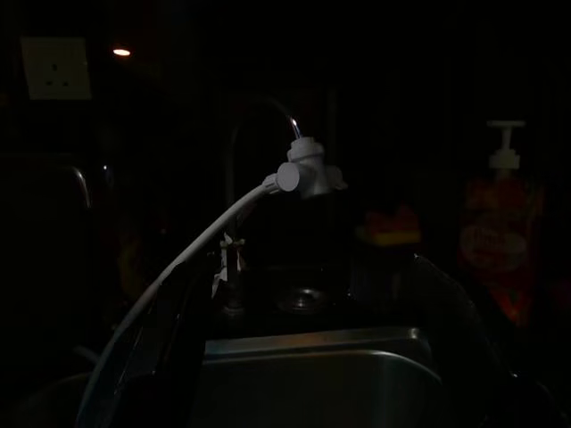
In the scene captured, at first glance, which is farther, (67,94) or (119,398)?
(67,94)

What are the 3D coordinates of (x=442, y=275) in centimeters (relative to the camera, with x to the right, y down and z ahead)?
(3.8, 1.6, 8.9)

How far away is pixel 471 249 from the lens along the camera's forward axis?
0.482 meters

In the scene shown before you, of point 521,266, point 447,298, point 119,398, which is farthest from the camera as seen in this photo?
point 521,266

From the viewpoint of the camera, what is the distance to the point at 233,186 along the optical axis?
0.506 metres

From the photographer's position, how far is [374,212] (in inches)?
22.39

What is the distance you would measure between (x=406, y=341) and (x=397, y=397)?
0.258ft

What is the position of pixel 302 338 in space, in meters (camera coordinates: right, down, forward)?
(0.022, 0.174, 0.496)

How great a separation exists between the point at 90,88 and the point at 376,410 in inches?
23.06

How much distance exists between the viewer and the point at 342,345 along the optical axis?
1.619 feet

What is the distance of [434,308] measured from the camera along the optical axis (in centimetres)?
9.2

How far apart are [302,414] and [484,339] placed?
473mm

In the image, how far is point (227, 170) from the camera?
497 mm

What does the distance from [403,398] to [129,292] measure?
383mm

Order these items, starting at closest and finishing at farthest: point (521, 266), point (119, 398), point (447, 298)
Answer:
point (119, 398) < point (447, 298) < point (521, 266)

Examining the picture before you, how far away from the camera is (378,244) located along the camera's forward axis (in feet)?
1.701

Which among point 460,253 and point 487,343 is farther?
point 460,253

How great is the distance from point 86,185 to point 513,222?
1.565 ft

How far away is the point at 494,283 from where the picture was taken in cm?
46.3

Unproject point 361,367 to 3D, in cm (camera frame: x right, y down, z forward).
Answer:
(10.0, 20.7, 48.0)

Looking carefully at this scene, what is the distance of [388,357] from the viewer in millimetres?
483

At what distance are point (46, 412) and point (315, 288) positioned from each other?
38.1 centimetres

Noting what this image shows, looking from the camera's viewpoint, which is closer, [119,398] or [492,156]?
[119,398]
